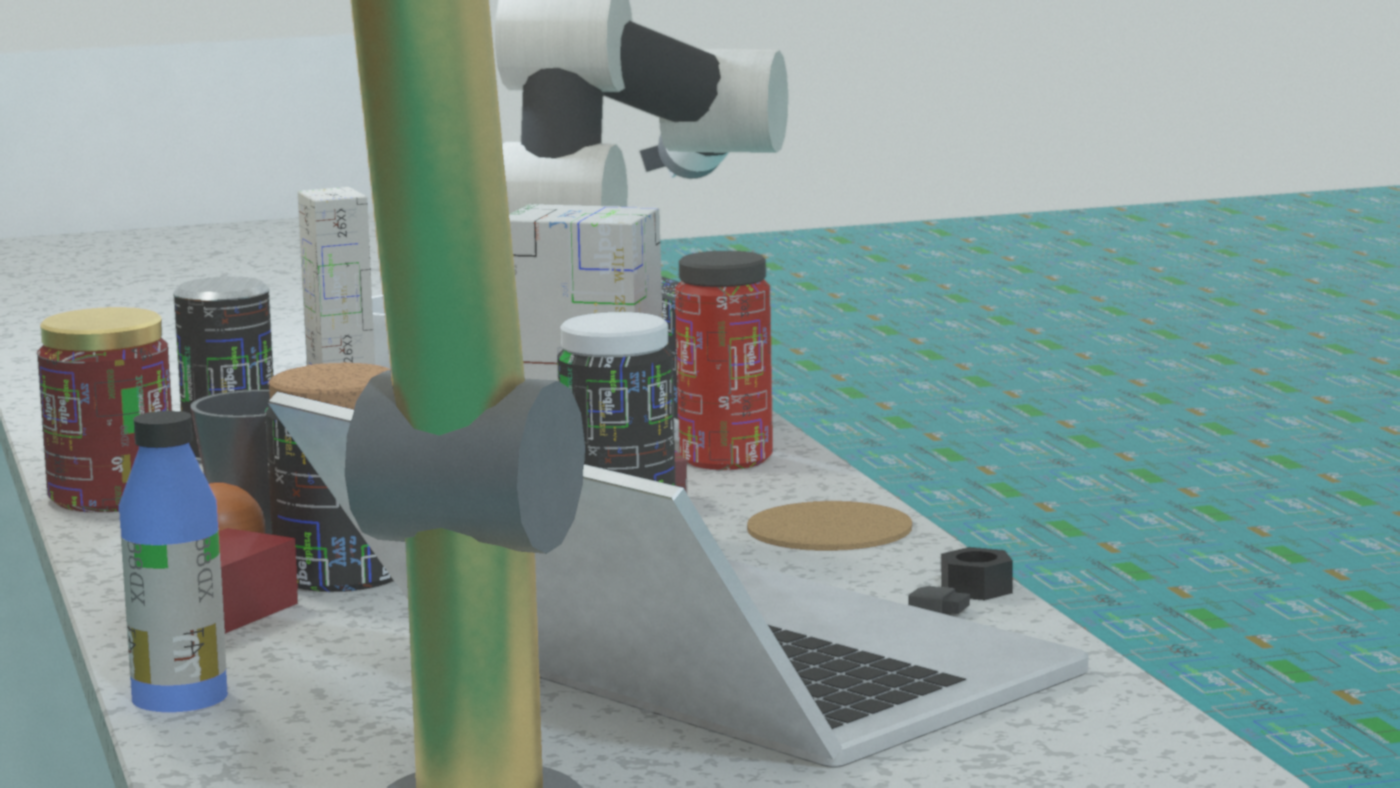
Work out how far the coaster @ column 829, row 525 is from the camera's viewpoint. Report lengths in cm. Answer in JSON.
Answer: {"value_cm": 195}
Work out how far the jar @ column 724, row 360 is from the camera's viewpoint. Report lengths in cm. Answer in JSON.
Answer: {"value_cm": 209}
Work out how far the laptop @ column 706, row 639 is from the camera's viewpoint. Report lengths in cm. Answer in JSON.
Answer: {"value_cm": 151}
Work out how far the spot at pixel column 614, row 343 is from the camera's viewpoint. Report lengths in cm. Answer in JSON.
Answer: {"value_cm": 187}
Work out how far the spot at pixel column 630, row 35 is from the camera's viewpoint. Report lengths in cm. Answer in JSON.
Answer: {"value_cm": 239}
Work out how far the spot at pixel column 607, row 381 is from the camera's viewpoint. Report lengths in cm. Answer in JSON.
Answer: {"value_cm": 187}
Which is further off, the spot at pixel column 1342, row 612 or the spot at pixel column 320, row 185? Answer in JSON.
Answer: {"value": "spot at pixel column 1342, row 612"}
